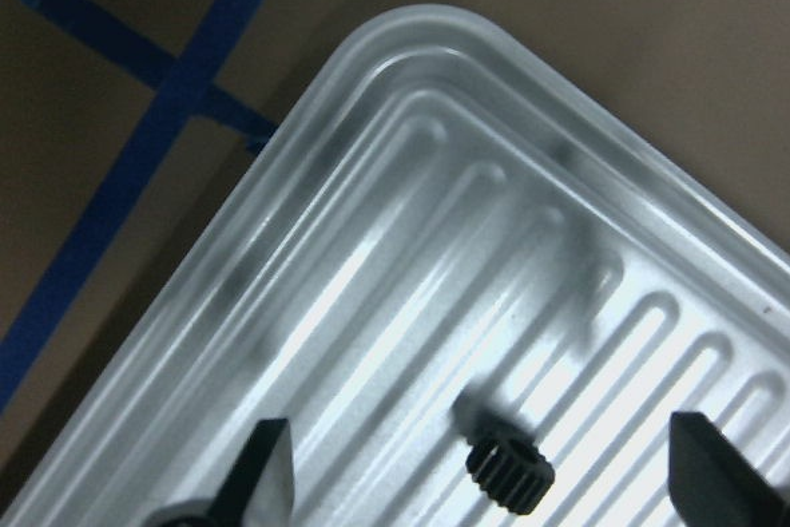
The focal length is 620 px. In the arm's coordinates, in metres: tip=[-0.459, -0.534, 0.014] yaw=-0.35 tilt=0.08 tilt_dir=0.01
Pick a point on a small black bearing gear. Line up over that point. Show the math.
Small black bearing gear: pixel (508, 474)
Spot straight below the gripper: (469, 408)
Gap right in the image ~ 0.008 m
Gap up in the image ~ -0.011 m
Image right, in the arm's axes = (cos(yaw), sin(yaw)) = (cos(-0.35), sin(-0.35)) = (0.939, -0.343)
Image up, in the arm's axes = (-sin(yaw), cos(yaw)) = (0.343, 0.939)
Move = gap right * image right + gap up * image up = 0.008 * (0.939, -0.343) + (-0.011) * (0.343, 0.939) = (0.004, -0.013) m
Target = tip + move = (-0.459, -0.534) + (0.004, -0.013) = (-0.455, -0.547) m
Length of the move = sqrt(0.004**2 + (-0.013)**2) = 0.014 m
Lined up before the move (within 0.02 m)? 0.014 < 0.02, so yes
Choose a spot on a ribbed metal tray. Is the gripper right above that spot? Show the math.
Ribbed metal tray: pixel (403, 220)
Spot straight below the gripper: (469, 408)
Gap right in the image ~ -0.017 m
Gap up in the image ~ 0.053 m
Image right, in the arm's axes = (cos(yaw), sin(yaw)) = (cos(-0.35), sin(-0.35)) = (0.939, -0.343)
Image up, in the arm's axes = (-sin(yaw), cos(yaw)) = (0.343, 0.939)
Move = gap right * image right + gap up * image up = -0.017 * (0.939, -0.343) + 0.053 * (0.343, 0.939) = (0.002, 0.056) m
Target = tip + move = (-0.459, -0.534) + (0.002, 0.056) = (-0.457, -0.478) m
Length of the move = sqrt(0.002**2 + 0.056**2) = 0.056 m
Lined up (within 0.02 m)? 0.056 >= 0.02, so no
